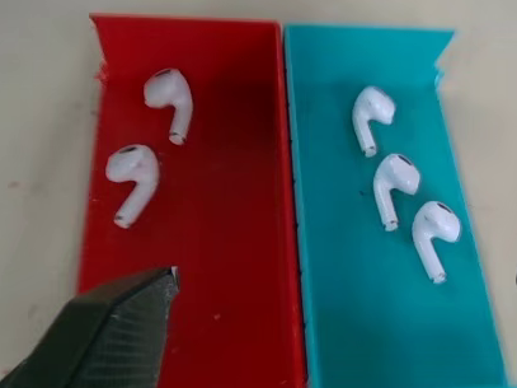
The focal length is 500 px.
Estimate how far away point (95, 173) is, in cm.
21.3
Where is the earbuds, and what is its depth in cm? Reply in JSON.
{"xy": [399, 182], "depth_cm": 21.9}
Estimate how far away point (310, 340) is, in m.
0.148
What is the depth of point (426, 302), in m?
0.203
